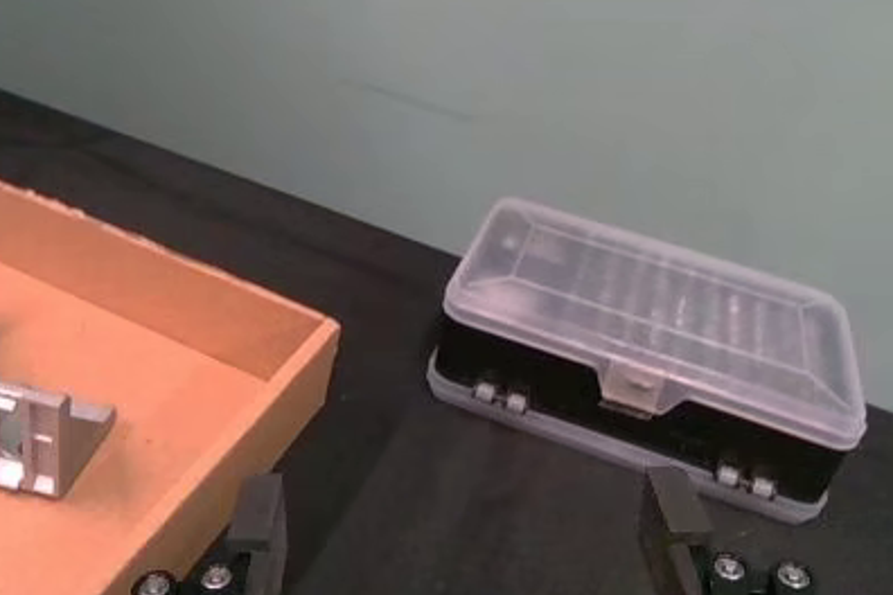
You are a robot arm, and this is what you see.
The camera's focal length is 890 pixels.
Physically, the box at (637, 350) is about 15.1 cm in length.
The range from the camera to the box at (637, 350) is 32.5 cm.
